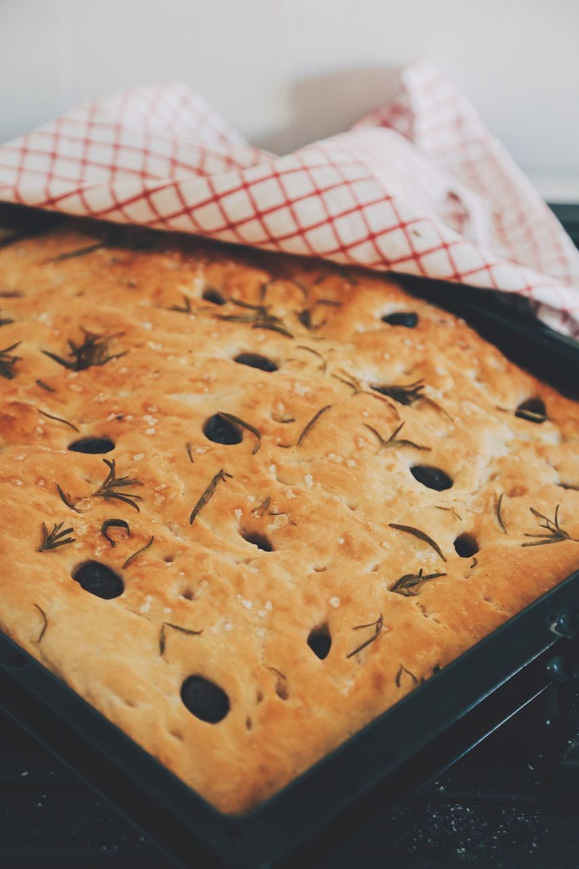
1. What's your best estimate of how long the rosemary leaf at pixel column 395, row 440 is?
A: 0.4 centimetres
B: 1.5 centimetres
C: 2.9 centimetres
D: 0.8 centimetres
C
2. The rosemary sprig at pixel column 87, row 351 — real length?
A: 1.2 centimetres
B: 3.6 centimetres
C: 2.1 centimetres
B
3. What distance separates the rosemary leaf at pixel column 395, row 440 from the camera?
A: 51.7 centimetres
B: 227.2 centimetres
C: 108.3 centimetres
A
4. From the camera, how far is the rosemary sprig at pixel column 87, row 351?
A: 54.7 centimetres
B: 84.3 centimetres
A
